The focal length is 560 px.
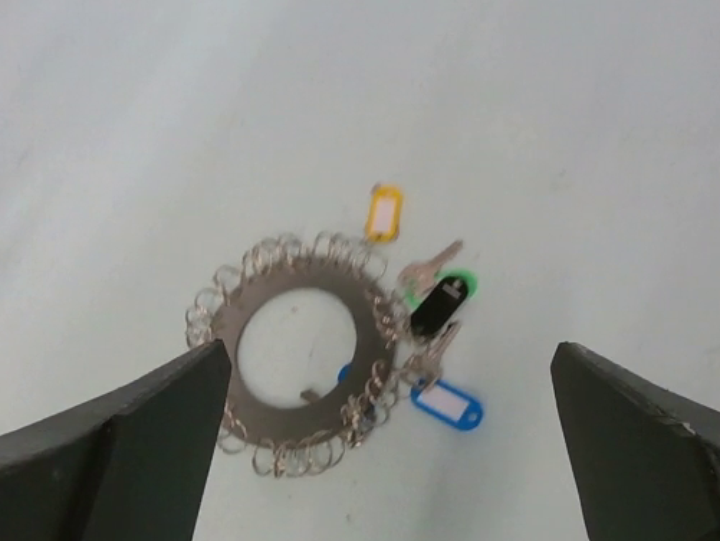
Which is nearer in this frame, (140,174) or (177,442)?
(177,442)

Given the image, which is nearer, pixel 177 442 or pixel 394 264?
pixel 177 442

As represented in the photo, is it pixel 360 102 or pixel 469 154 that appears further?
pixel 360 102

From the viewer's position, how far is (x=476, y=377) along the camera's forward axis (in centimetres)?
35.3

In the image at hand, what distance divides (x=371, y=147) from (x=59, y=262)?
28.1 cm

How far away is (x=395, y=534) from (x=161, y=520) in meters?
0.245

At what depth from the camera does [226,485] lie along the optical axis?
36.0 centimetres

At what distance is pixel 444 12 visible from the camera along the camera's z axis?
0.524m

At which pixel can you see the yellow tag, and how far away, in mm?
(384, 210), 432 mm

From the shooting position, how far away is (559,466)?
0.316 metres

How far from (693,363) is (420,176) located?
23.3cm

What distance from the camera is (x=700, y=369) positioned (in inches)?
12.68

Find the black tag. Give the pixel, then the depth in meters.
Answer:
(434, 311), 0.379 meters

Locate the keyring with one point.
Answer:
(305,278)

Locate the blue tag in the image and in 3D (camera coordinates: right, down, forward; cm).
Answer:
(446, 406), at (5.4, 8.5, 34.7)

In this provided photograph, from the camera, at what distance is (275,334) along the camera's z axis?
1.326 ft

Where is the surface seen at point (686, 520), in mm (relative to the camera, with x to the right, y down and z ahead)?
(48, 37, 78)

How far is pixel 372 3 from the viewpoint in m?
0.554

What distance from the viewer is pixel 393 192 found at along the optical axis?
439 millimetres

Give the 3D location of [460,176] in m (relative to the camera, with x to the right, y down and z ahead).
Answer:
(0.078, -0.072, 0.432)
